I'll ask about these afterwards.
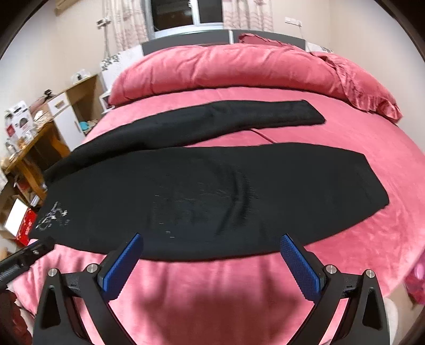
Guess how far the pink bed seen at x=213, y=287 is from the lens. 15.1 cm
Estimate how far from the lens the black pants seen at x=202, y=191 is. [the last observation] 22.5 cm
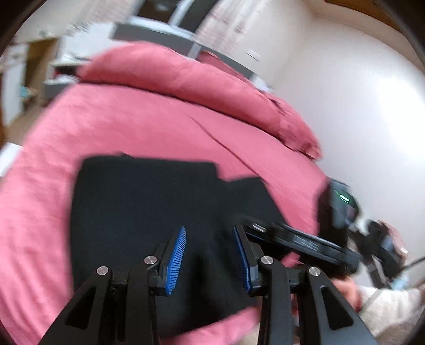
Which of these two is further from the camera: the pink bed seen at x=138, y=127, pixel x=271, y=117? pixel x=271, y=117
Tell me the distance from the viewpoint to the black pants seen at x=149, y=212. 20.3 cm
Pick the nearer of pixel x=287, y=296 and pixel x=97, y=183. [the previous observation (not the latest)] pixel x=287, y=296
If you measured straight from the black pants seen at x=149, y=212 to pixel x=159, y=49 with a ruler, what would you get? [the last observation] 74.3 cm
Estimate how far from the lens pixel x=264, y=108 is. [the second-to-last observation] 36.0 cm
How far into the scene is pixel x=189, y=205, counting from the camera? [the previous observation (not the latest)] 21.2 cm
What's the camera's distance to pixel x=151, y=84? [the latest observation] 54.7 cm
